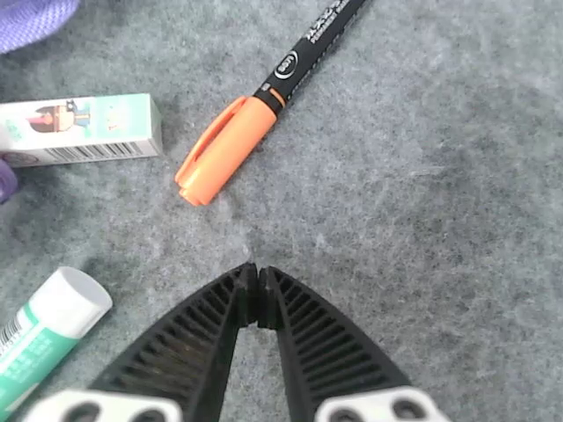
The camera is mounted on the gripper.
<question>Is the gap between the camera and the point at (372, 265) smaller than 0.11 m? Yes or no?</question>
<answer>no</answer>
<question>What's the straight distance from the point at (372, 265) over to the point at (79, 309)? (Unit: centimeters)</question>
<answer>9.3 cm</answer>
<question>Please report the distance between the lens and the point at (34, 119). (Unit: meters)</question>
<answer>0.124 m</answer>
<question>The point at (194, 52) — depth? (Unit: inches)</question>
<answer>5.7 in</answer>
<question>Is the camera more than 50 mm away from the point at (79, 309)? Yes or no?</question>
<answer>yes</answer>
